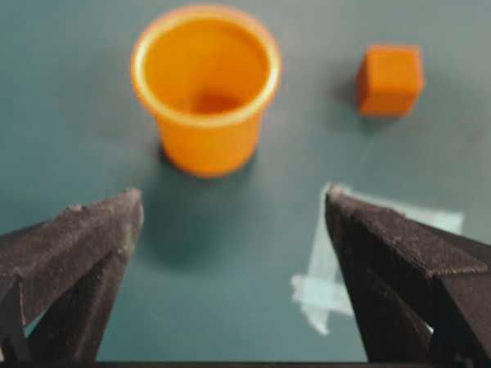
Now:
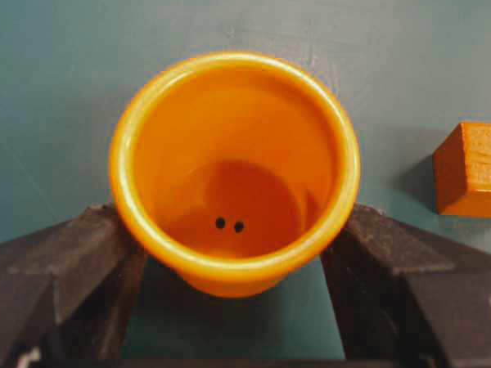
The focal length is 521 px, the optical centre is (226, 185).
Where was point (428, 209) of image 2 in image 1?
[352, 109]
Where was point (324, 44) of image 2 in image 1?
[282, 5]
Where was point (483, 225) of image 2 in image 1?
[389, 118]
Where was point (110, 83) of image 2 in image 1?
[133, 33]
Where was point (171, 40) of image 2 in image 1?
[174, 4]
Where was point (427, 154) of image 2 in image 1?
[352, 74]
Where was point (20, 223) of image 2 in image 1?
[74, 123]
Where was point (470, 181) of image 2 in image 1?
[372, 81]
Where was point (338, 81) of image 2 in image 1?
[291, 29]
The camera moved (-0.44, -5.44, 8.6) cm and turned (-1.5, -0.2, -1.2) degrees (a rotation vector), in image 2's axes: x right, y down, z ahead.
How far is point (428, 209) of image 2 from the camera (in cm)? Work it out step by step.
In image 1: (352, 109)
Lens distortion: small
Without the rotation = (352, 109) rotated by (1.5, 0.2, 1.2) degrees = (356, 98)
Disparity in y = 98 - 209 = -111 px
Pixels from centre = 98 - 185 = -87 px
Depth = (focal length * move down - pixels from centre * move ahead) / disparity = (521 * (-5.44) - (-87) * 8.6) / (-111) = (-2834.24 - (-748.2)) / (-111) = -2086.04 / (-111) = 18.8 cm
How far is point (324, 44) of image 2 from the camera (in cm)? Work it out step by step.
In image 1: (282, 5)
Lens distortion: small
Without the rotation = (282, 5) rotated by (1.5, 0.2, 1.2) degrees = (288, -9)
Disparity in y = -9 - 44 = -53 px
Pixels from centre = -9 - 185 = -194 px
Depth = (focal length * move down - pixels from centre * move ahead) / disparity = (521 * (-5.44) - (-194) * 8.6) / (-53) = (-2834.24 - (-1668.4)) / (-53) = -1165.84 / (-53) = 22.0 cm
